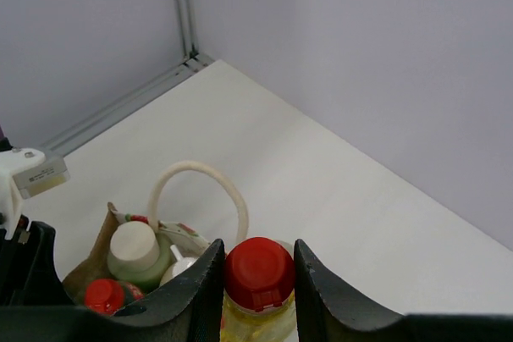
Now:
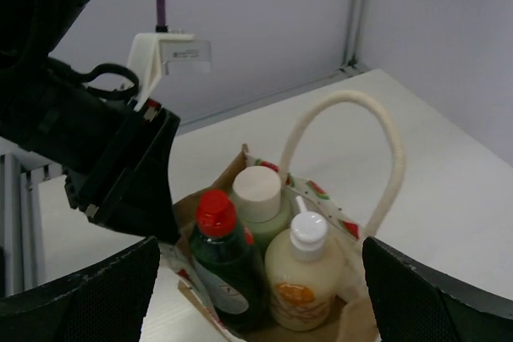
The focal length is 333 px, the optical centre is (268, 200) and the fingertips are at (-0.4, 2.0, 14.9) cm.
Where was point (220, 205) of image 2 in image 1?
[106, 293]
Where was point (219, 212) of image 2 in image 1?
[106, 299]
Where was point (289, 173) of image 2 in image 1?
[159, 221]
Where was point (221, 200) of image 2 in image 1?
[105, 288]
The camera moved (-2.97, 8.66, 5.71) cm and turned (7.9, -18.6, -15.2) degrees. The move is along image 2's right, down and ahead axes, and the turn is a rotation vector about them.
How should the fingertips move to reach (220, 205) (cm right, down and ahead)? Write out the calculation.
Same point in image 1: (106, 293)
Lens distortion: small
Corrected for the turn = (106, 293) rotated by (-7.9, 18.6, 15.2) degrees = (198, 302)
Shift in y = 302 - 205 = 97 px
Pixels from centre = 302 - 200 = 102 px
Depth = (focal length * move down - pixels from centre * move ahead) / shift = (333 * 8.66 - 102 * 5.71) / 97 = (2883.78 - 582.42) / 97 = 2301.36 / 97 = 23.7 cm
Right of the camera = (x - centre x) * depth / focal length = (220 - 268) * 23.7 / 333 = -3.4 cm
Down from the camera = (y - centre y) * depth / focal length = (205 - 200) * 23.7 / 333 = 0.4 cm
Offset = (right, down, depth) - fingertips = (-3.4, 0.4, 23.7) - (-0.4, 2.0, 14.9) = (-3.0, -1.6, 8.8) cm
Between the fingers? no
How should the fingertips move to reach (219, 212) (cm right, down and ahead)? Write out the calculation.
Same point in image 1: (106, 299)
Lens distortion: small
Corrected for the turn = (106, 299) rotated by (-7.9, 18.6, 15.2) degrees = (196, 307)
Shift in y = 307 - 212 = 95 px
Pixels from centre = 307 - 200 = 107 px
Depth = (focal length * move down - pixels from centre * move ahead) / shift = (333 * 8.66 - 107 * 5.71) / 95 = (2883.78 - 610.97) / 95 = 2272.81 / 95 = 23.9 cm
Right of the camera = (x - centre x) * depth / focal length = (219 - 268) * 23.9 / 333 = -3.5 cm
Down from the camera = (y - centre y) * depth / focal length = (212 - 200) * 23.9 / 333 = 0.9 cm
Offset = (right, down, depth) - fingertips = (-3.5, 0.9, 23.9) - (-0.4, 2.0, 14.9) = (-3.1, -1.1, 9.0) cm
Between the fingers? no
